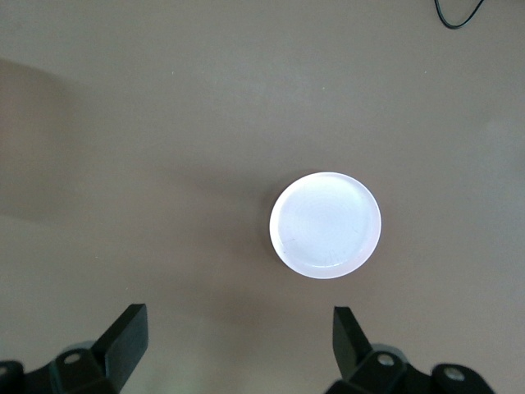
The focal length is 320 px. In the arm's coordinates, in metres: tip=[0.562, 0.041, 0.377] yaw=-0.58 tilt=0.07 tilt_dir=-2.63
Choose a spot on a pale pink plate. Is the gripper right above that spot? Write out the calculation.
Pale pink plate: at (326, 224)
Going straight down, the gripper lands at: (263, 193)
Error right in the picture ≈ 0.107 m
Error up in the picture ≈ -0.054 m
Picture right, in the arm's axes = (cos(yaw), sin(yaw)) = (cos(-0.58), sin(-0.58)) = (0.836, -0.548)
Picture up, in the arm's axes = (-sin(yaw), cos(yaw)) = (0.548, 0.836)
Move = error right × picture right + error up × picture up = 0.107 × (0.836, -0.548) + (-0.054) × (0.548, 0.836) = (0.060, -0.104) m
New position = tip + move = (0.562, 0.041) + (0.060, -0.104) = (0.622, -0.063) m
Length of the move = √(0.060² + (-0.104)²) = 0.120 m
Lined up (within 0.02 m)? 0.120 ≥ 0.02, so no
